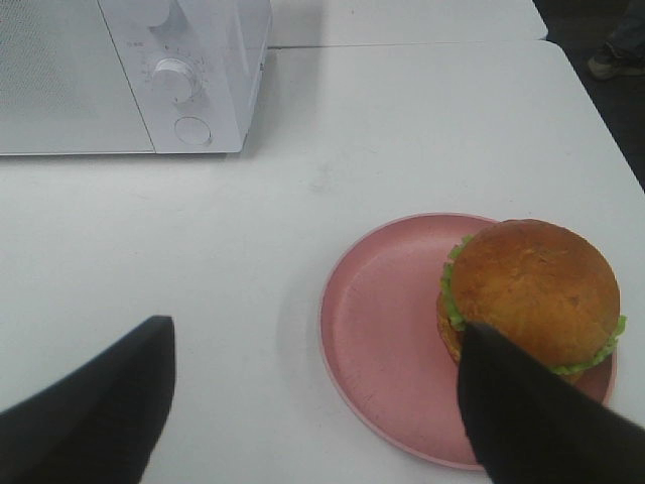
the pink plate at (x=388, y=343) lateral displacement relative to the gripper ... 5.4 centimeters to the right
the burger left/right from fingers ... 12.4 centimeters to the right
